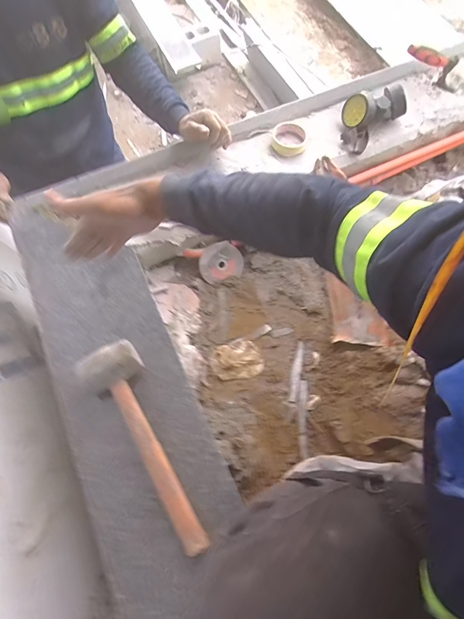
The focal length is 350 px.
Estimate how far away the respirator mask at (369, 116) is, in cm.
82.2
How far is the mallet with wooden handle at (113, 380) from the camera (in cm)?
53.6
